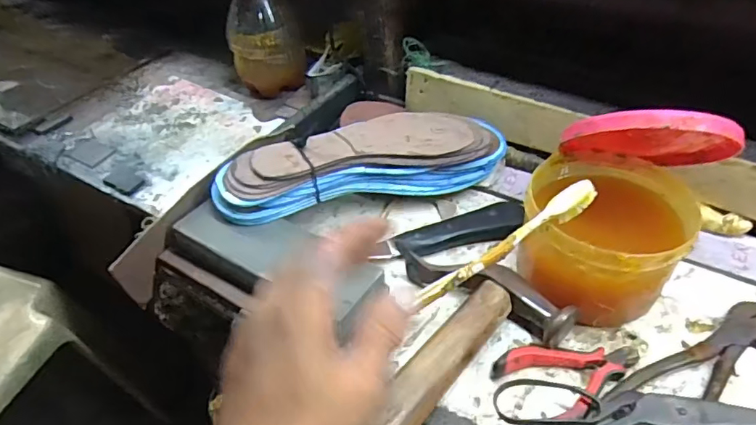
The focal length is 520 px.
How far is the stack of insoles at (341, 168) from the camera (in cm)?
48.4
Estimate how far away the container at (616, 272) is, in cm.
40.6
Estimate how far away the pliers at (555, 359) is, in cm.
35.7
